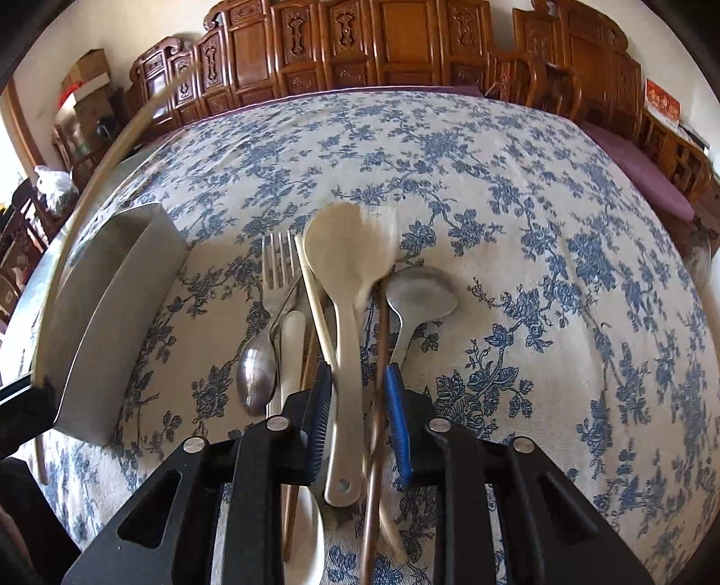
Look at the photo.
pixel column 138, row 428-pixel column 496, row 158 closer to camera = pixel column 138, row 428
camera-to-pixel column 393, row 148 distance (centimetres) = 28
direct distance pixel column 447, row 308–pixel column 181, row 134 (centimetres) = 77
lens-to-pixel column 393, row 174 distance (centimetres) = 25
greater camera distance (pixel column 254, row 465, pixel column 181, row 134) = pixel column 181, row 134
true distance pixel column 254, row 465 to pixel column 393, row 148 (centimetres) = 32
depth at pixel column 447, row 308 (centimetres) = 16
distance from pixel column 393, row 174 to pixel column 496, row 158 (centimetres) = 13
